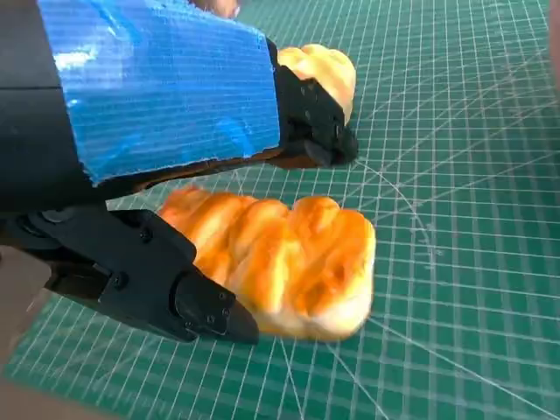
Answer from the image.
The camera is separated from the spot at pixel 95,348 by 6.9 inches.
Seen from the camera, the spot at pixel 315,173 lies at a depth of 8.3 inches.
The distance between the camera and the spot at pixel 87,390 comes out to 6.4 inches.
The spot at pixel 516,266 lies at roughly 5.9 inches from the camera.
